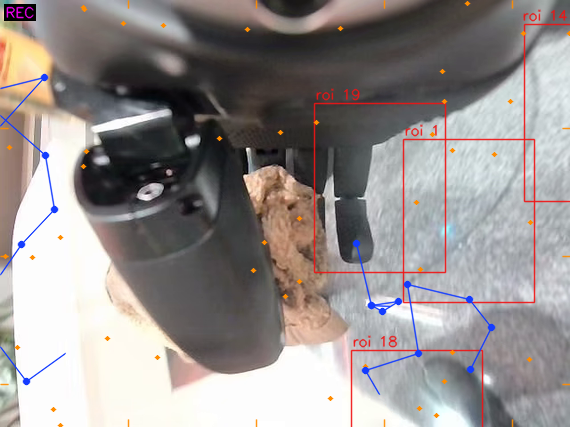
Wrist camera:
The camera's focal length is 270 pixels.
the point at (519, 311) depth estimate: 0.39 m
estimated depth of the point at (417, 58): 0.05 m
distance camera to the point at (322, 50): 0.04 m
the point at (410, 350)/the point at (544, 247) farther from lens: the point at (410, 350)
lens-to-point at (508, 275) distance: 0.40 m
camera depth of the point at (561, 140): 0.37 m
